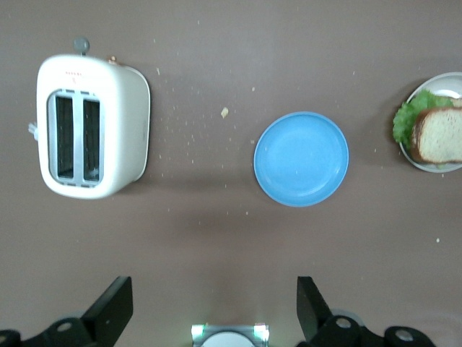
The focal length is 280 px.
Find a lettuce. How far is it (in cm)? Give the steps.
Pixel: (426, 100)
Opposite edges: (394, 137), (436, 95)
Apparent span = √((436 − 394)² + (137 − 95)²) = 59 px
Real span ≈ 11.1 cm
Depth = focal length × real span ÷ apparent span = 280 × 11.1 ÷ 59 = 52.7 cm
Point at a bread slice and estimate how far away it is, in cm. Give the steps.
Pixel: (437, 130)
Opposite edges: (436, 108), (436, 163)
Apparent span = 163 − 108 = 55 px
Real span ≈ 10.9 cm
Depth = focal length × real span ÷ apparent span = 280 × 10.9 ÷ 55 = 55.5 cm
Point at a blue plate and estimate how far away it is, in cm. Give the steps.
Pixel: (300, 158)
Opposite edges: (254, 159), (348, 159)
Apparent span = 348 − 254 = 94 px
Real span ≈ 19.7 cm
Depth = focal length × real span ÷ apparent span = 280 × 19.7 ÷ 94 = 58.7 cm
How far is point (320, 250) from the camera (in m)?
0.655
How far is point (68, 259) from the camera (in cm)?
65.8
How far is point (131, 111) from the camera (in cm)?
46.6
